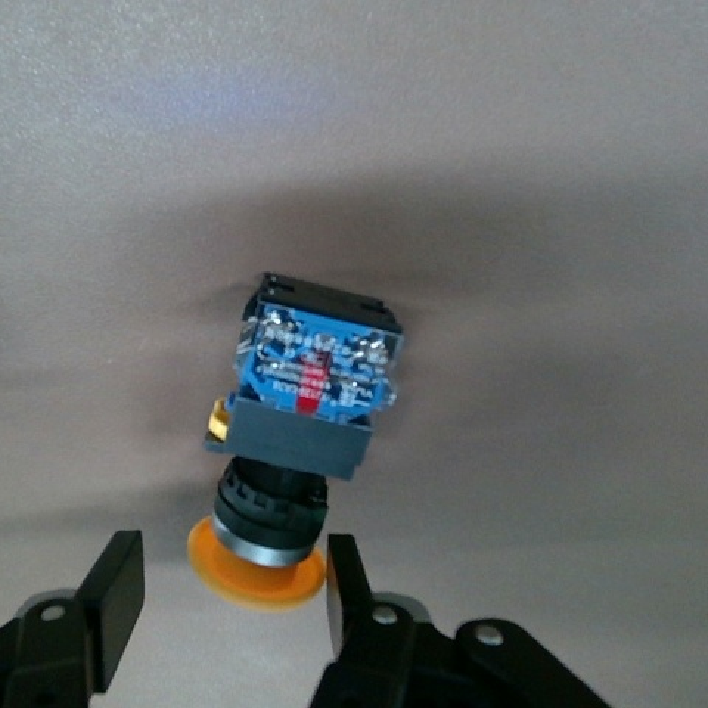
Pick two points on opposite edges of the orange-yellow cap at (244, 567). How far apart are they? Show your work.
Real size ≈ 3.8 cm
Edges: (187, 551), (319, 589)
Size in the image = √((319 - 187)² + (589 - 551)²) = 137 px
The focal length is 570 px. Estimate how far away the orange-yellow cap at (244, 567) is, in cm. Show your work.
Depth = focal length × real size / size in the image = 570 × 3.8 / 137 = 15.8 cm
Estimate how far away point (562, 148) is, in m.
0.134
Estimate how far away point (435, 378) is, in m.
0.156
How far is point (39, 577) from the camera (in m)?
0.188
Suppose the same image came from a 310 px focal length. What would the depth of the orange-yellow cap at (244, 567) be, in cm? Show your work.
Depth = focal length × real size / size in the image = 310 × 3.8 / 137 = 8.6 cm
